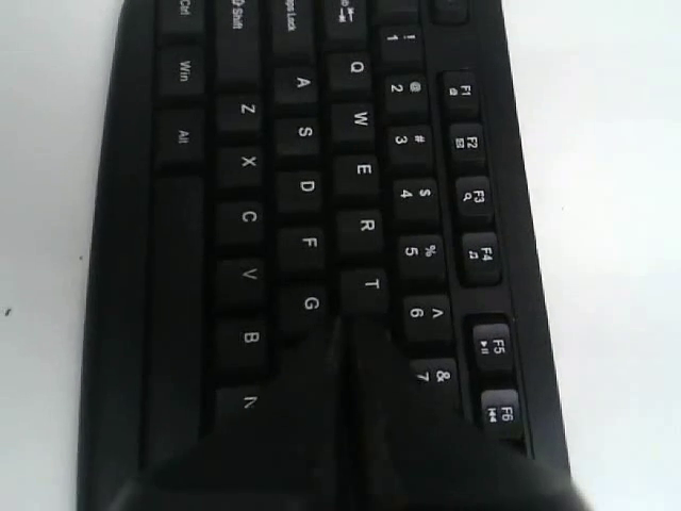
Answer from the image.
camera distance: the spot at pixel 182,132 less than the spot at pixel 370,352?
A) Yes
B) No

B) No

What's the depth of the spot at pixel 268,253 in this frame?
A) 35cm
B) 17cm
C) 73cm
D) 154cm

B) 17cm

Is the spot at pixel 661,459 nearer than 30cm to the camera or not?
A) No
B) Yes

B) Yes

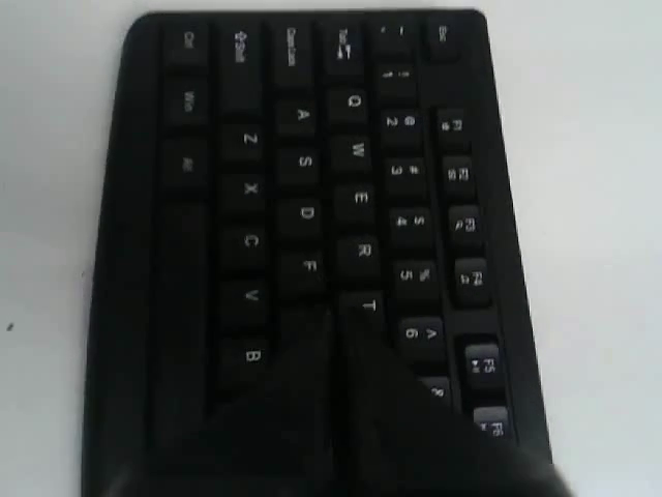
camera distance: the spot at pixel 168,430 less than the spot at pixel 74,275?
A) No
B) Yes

B) Yes

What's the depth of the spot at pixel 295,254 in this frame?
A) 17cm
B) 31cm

A) 17cm

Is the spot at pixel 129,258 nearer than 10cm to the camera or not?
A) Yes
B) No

B) No

